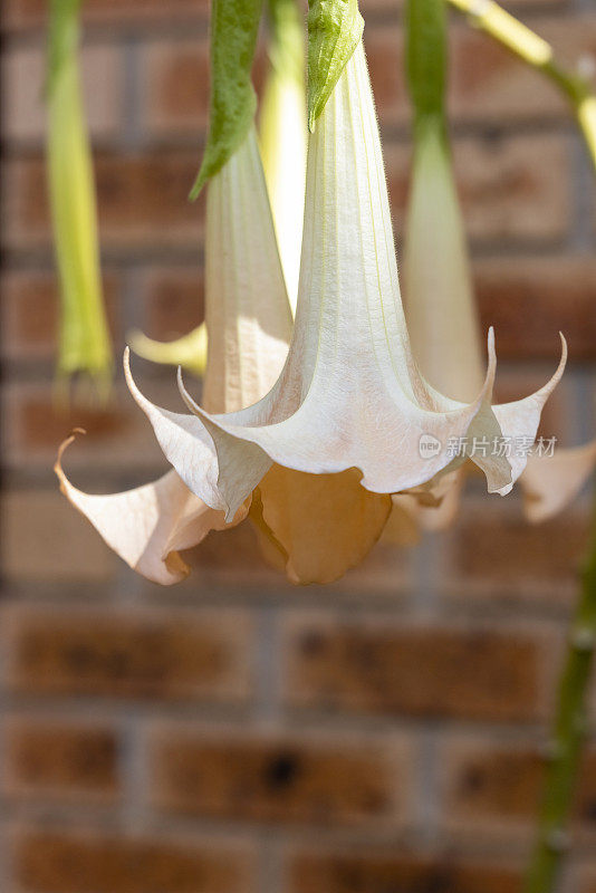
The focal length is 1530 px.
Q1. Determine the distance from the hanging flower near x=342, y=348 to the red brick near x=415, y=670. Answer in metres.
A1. About 0.715 metres

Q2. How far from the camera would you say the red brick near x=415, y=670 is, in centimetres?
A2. About 129.1 centimetres

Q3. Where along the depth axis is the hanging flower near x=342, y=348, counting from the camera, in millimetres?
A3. About 618 millimetres

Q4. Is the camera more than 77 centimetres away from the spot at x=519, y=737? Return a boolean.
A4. True

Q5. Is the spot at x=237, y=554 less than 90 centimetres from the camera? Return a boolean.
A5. False

